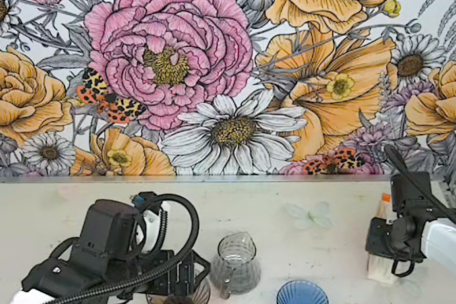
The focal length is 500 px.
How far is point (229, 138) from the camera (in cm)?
119.1
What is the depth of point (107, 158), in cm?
124.0
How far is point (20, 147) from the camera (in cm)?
120.7
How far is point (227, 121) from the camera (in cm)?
114.9
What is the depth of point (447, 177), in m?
1.27
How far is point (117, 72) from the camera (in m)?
1.06
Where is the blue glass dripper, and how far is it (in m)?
(301, 303), 0.975 m
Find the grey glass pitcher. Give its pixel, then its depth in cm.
(241, 272), 98.9 cm
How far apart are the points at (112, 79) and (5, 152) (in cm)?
35.3
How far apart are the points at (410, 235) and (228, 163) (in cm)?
58.4
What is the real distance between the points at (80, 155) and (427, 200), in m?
0.79
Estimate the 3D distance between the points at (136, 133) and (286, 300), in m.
0.52
